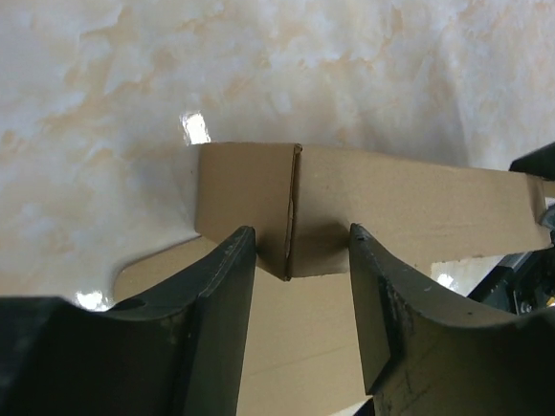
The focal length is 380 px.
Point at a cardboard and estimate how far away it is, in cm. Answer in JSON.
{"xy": [300, 195], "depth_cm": 13.6}
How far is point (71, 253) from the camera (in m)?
0.174
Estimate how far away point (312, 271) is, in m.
0.137
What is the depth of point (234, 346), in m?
0.108
